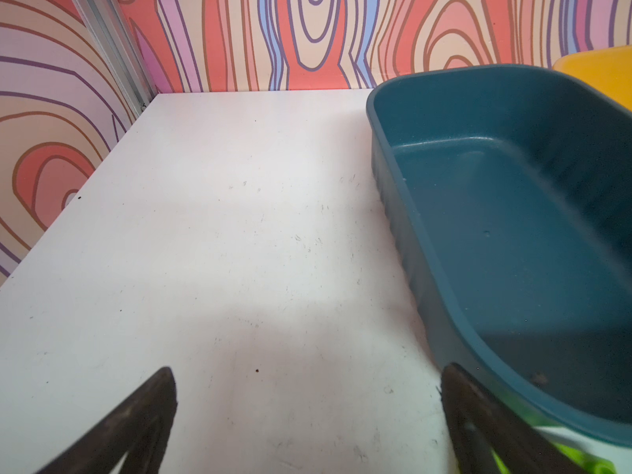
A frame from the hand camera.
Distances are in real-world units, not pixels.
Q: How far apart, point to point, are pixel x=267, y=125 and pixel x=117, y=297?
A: approx. 23.0 centimetres
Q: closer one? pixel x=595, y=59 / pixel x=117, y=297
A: pixel x=117, y=297
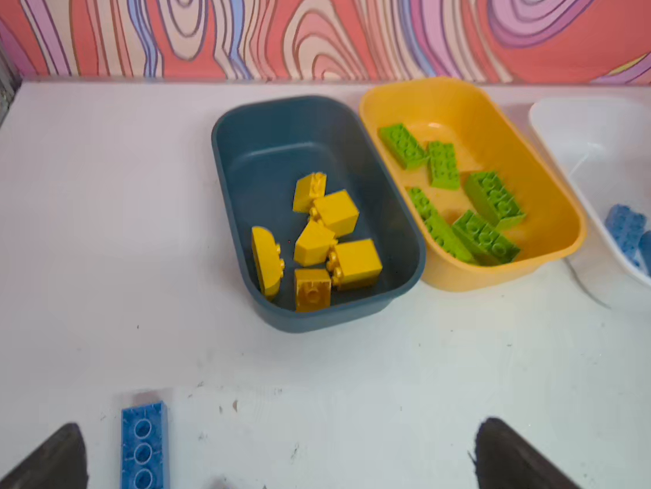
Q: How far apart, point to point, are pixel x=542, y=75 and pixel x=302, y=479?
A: approx. 65.2 centimetres
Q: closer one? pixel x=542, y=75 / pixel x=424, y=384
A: pixel x=424, y=384
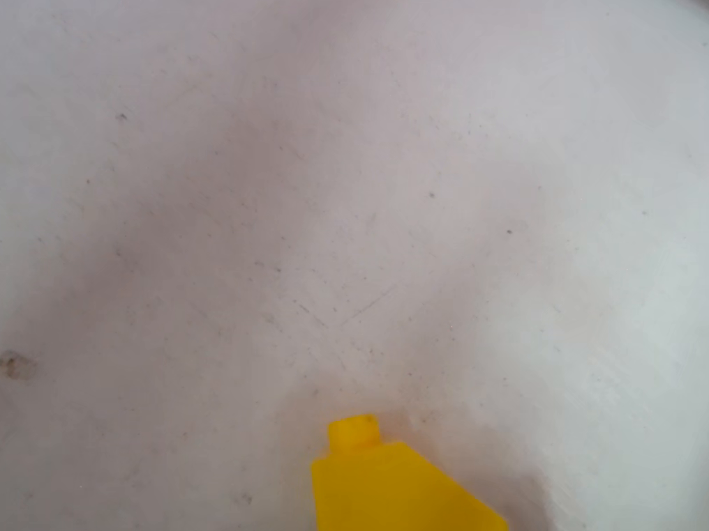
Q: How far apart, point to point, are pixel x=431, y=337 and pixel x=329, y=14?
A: approx. 8.5 centimetres
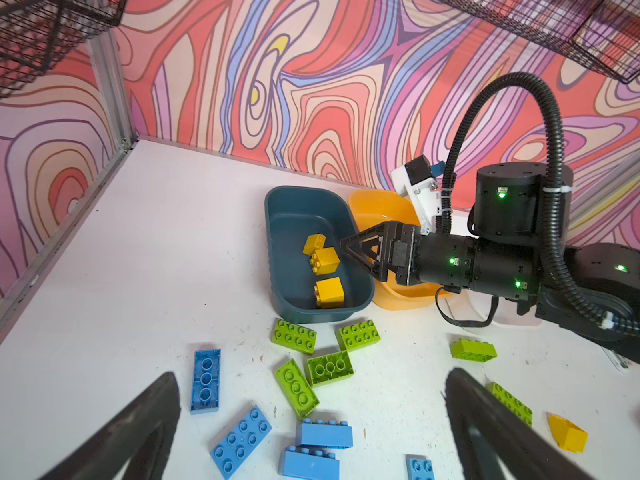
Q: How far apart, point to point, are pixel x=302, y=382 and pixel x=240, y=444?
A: approx. 10.1 centimetres
